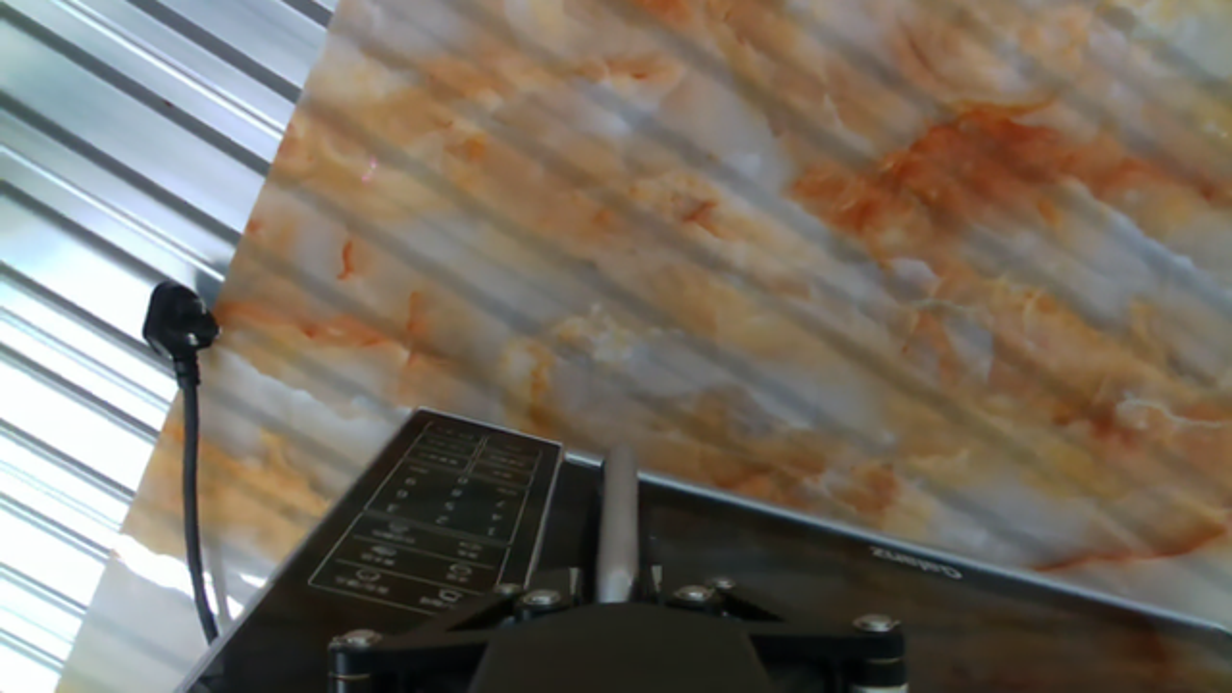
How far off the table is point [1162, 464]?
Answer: 0.000 metres
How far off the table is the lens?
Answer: 0.450 metres
